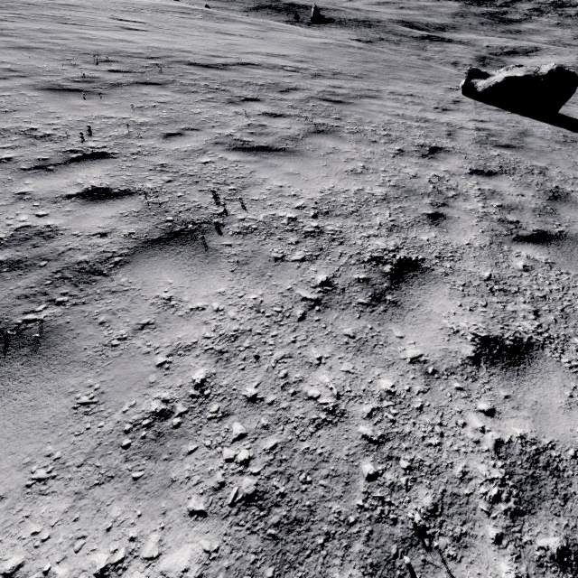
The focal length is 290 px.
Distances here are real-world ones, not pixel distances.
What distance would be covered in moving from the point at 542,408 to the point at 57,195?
4678mm

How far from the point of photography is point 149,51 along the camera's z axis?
347 inches

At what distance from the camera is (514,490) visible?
5.23 ft

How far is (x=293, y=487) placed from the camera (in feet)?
4.86

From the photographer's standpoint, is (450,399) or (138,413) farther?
(450,399)

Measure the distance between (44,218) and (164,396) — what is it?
2336 millimetres

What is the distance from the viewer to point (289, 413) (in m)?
1.74

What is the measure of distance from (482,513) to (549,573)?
0.32 m

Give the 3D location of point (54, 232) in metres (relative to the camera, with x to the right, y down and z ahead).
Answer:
(-2.16, -0.52, 2.66)

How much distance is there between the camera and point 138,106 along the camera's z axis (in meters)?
5.34

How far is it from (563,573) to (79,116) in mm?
7111

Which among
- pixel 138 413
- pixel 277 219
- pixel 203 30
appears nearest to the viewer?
pixel 138 413

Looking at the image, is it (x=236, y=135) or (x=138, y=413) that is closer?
(x=138, y=413)

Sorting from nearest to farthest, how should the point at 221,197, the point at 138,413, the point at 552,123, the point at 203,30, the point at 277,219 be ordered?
the point at 138,413
the point at 277,219
the point at 221,197
the point at 552,123
the point at 203,30

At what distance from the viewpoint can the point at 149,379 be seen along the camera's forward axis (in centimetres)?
179

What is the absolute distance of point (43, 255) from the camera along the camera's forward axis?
96.4 inches

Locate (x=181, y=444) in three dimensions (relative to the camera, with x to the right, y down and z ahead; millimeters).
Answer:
(-578, 841, 1560)

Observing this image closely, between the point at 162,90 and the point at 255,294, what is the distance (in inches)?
244

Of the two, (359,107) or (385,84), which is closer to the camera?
(359,107)

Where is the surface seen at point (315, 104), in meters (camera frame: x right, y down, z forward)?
(0.63, -4.39, 6.88)

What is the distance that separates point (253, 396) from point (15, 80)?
780cm

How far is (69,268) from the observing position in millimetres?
2373

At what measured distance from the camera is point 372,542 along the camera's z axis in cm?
137
